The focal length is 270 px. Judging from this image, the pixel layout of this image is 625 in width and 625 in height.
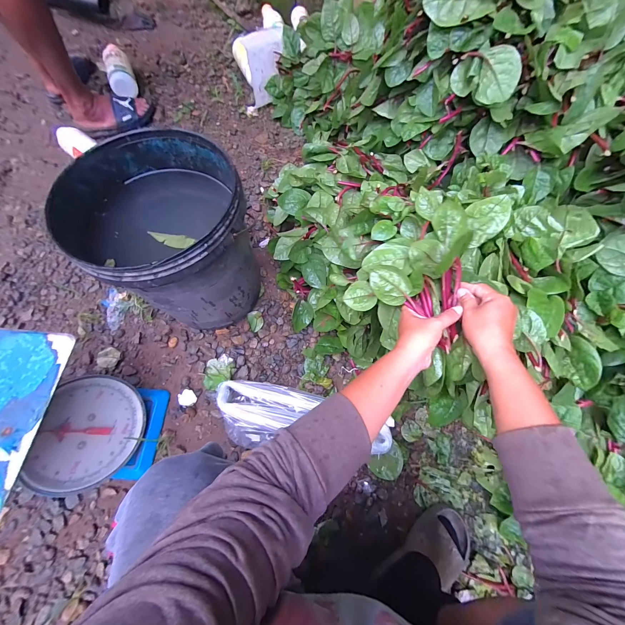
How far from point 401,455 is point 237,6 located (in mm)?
1937

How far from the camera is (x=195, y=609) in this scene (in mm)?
164

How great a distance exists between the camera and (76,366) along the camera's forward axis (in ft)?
2.285

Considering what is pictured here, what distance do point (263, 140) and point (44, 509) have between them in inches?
48.00

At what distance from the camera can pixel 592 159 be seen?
1.905ft

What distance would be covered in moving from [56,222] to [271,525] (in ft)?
1.664

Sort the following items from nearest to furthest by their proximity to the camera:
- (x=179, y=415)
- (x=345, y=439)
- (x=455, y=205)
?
1. (x=345, y=439)
2. (x=455, y=205)
3. (x=179, y=415)

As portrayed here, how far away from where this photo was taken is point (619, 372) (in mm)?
651

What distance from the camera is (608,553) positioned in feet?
0.728

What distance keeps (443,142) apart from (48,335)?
93.4cm

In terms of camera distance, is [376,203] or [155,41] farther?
[155,41]

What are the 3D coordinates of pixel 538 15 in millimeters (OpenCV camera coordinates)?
(429, -565, 506)

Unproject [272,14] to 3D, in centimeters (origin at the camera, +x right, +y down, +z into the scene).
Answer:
(-17.0, -125.9, 112.1)

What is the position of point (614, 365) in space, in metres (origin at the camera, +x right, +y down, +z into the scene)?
(0.710, 0.125, 0.624)

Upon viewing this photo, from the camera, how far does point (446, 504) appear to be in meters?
0.615

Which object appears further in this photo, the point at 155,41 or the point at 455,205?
the point at 155,41

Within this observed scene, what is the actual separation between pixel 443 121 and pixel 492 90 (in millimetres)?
104

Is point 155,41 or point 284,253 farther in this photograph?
point 155,41

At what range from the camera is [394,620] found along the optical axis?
25.6cm

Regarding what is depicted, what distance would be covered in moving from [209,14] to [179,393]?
169.7 centimetres

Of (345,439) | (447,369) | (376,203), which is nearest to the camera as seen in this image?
(345,439)

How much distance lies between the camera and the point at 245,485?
24.6cm

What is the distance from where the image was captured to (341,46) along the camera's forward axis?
83.4 cm
